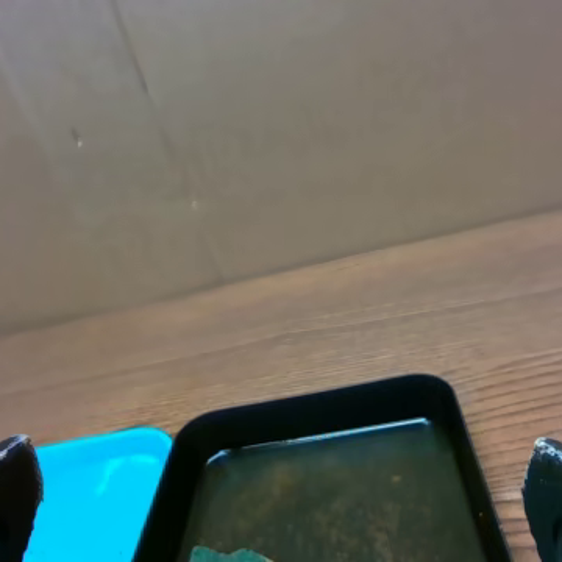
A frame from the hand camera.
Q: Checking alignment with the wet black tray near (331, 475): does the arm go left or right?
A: Right.
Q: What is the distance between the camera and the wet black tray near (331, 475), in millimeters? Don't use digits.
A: Three hundred twenty-six millimetres.
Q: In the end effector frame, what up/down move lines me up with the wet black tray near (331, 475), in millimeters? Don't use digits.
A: Down one hundred seventy-nine millimetres.
